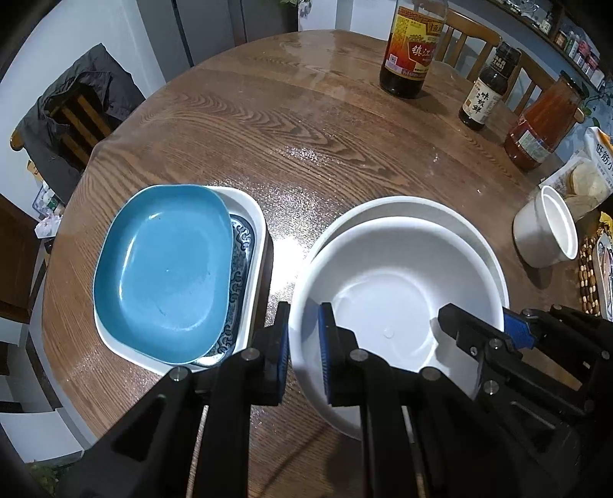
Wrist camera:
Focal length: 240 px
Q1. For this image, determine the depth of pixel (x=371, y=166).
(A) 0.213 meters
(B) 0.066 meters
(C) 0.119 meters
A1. (A) 0.213 meters

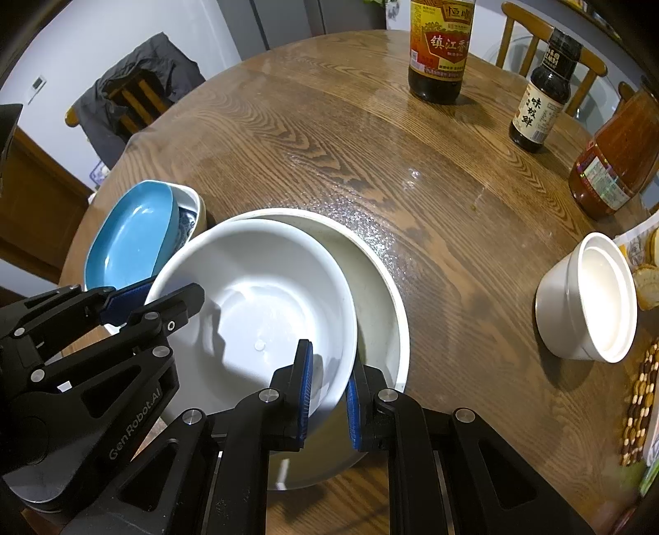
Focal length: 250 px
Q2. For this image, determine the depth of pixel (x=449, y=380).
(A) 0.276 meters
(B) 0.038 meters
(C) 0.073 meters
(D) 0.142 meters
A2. (D) 0.142 meters

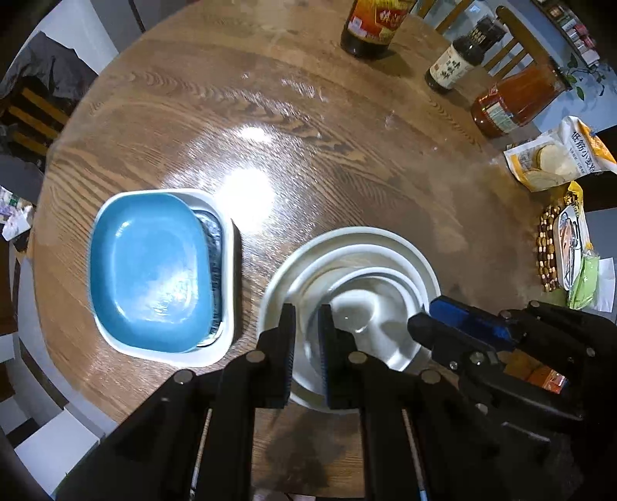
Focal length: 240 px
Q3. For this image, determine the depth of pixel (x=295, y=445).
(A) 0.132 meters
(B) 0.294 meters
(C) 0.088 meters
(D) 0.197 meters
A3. (D) 0.197 meters

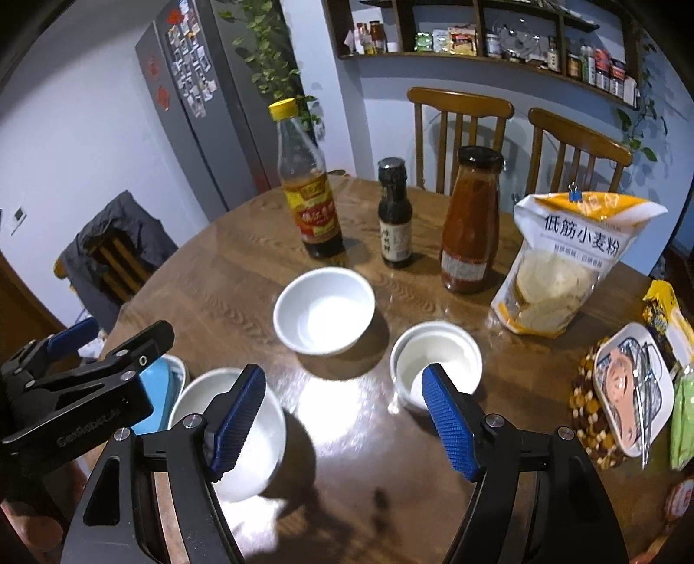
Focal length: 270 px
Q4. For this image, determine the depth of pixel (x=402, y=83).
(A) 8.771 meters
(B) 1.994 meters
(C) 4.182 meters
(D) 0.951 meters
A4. (D) 0.951 meters

